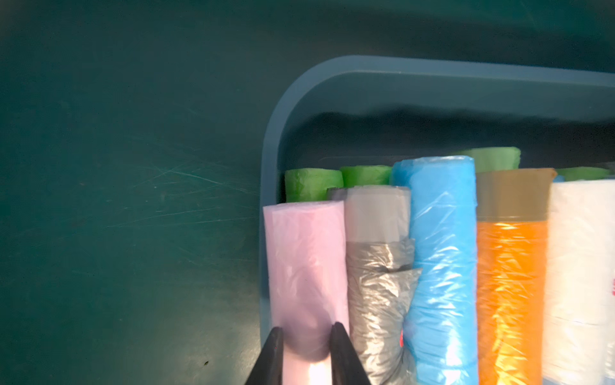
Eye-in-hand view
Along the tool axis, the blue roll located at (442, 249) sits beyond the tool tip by 3 cm.
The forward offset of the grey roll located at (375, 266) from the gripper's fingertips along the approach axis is 2 cm.
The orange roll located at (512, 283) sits 12 cm from the gripper's fingertips.
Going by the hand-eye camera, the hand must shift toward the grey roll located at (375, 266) up.
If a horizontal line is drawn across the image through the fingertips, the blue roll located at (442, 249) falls above it.
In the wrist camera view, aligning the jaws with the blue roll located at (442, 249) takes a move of 7 cm to the right and 2 cm up.
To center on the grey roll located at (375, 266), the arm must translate right.
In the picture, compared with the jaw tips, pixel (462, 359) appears lower.
